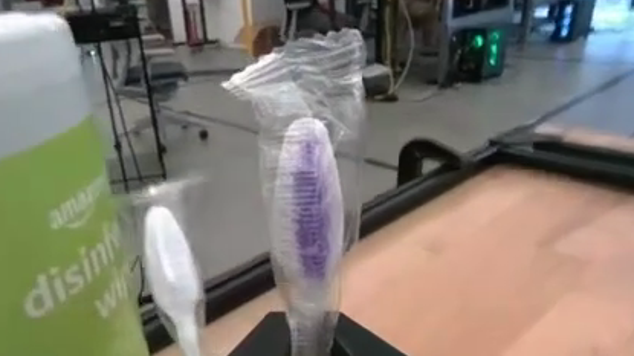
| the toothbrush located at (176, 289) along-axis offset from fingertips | 0.028m. |
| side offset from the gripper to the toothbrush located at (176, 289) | Left by 0.032m. |
